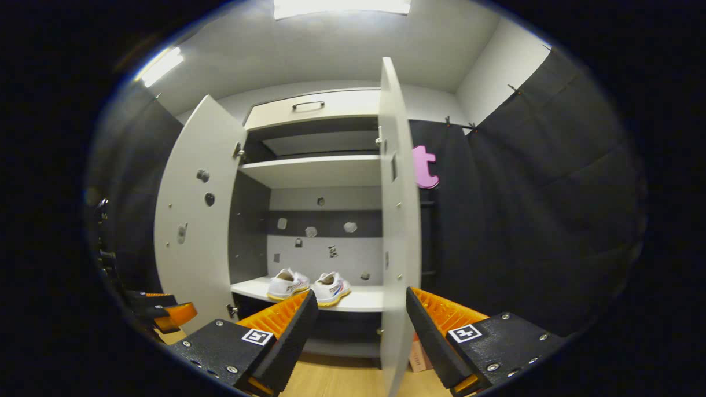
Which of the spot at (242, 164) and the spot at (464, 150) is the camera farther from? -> The spot at (464, 150)
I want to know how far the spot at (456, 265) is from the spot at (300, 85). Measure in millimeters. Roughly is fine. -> 2380 mm
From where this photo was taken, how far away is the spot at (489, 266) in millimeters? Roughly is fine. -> 722 mm
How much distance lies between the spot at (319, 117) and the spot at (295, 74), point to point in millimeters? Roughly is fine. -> 1788 mm
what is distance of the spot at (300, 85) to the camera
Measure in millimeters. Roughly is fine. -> 1714 mm
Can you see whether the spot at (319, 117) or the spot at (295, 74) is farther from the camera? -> The spot at (295, 74)
